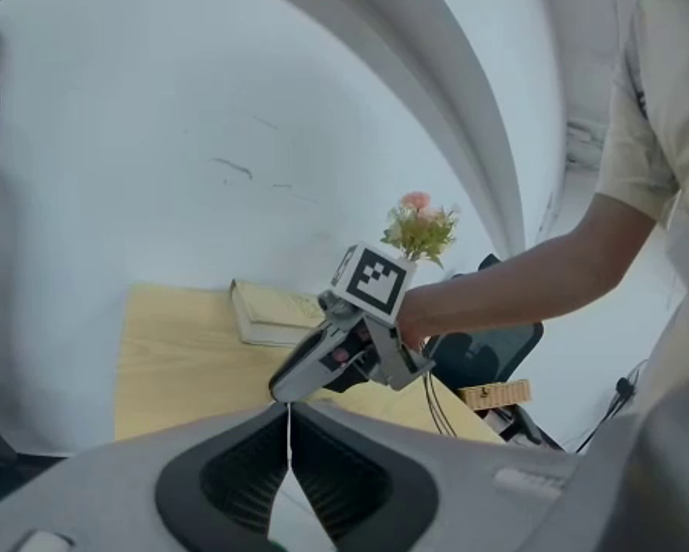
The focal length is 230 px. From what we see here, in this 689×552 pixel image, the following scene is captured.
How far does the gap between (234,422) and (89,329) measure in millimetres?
479

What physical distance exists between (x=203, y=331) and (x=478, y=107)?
0.943 metres

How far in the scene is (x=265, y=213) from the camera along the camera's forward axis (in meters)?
0.436

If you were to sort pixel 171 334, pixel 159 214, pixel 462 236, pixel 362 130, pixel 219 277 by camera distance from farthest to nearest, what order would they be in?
pixel 462 236
pixel 362 130
pixel 219 277
pixel 159 214
pixel 171 334

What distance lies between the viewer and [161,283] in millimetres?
345

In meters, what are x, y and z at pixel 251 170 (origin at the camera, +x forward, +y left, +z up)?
(0.384, 0.165, 0.199)

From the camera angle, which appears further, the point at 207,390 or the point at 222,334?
the point at 222,334

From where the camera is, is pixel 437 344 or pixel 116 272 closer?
pixel 116 272

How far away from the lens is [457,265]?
48.16 inches

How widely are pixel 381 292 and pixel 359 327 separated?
40mm

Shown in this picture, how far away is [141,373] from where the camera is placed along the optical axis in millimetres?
182

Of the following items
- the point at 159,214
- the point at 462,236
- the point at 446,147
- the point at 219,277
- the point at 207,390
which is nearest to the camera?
the point at 207,390

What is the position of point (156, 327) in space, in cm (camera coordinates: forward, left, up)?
(25.5, 26.5, -7.3)

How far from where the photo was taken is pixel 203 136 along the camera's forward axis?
30.6 cm

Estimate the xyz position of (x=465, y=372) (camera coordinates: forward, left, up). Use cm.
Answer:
(106.3, -61.0, -46.1)

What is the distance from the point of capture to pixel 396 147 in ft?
1.959

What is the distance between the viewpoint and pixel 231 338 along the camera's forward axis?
32.5 cm

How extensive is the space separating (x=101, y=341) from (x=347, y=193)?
2.095 ft

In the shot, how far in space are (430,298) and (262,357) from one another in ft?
0.822

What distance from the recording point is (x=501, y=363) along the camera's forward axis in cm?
102.3

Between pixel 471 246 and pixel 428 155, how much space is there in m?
0.739

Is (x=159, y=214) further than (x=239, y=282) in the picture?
No

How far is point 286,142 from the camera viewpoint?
1.329 feet
